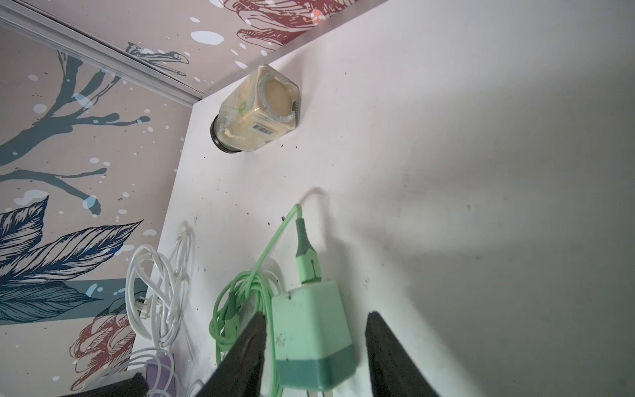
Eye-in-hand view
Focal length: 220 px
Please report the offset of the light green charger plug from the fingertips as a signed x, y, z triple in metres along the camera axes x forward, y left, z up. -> 0.014, 0.000, -0.017
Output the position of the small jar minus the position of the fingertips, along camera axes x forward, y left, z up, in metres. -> 0.084, 0.045, 0.111
